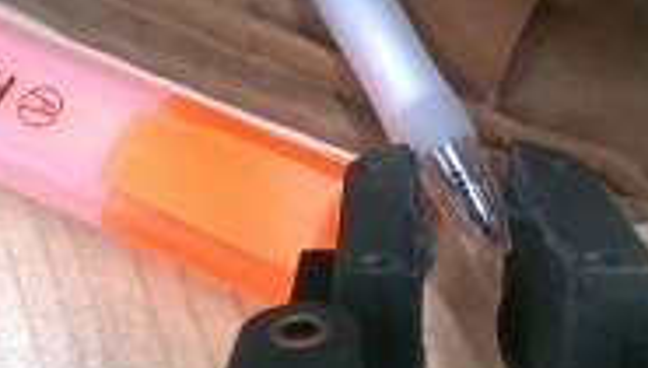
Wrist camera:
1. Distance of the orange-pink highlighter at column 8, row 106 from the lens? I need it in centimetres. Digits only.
12.6
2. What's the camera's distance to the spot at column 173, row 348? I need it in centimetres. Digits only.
12.4
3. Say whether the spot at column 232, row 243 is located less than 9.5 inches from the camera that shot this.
Yes
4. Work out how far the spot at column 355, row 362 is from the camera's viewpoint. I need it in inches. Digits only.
2.5
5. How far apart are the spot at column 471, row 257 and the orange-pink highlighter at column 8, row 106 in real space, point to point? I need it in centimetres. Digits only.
7.8
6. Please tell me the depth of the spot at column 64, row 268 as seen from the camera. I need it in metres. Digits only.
0.131
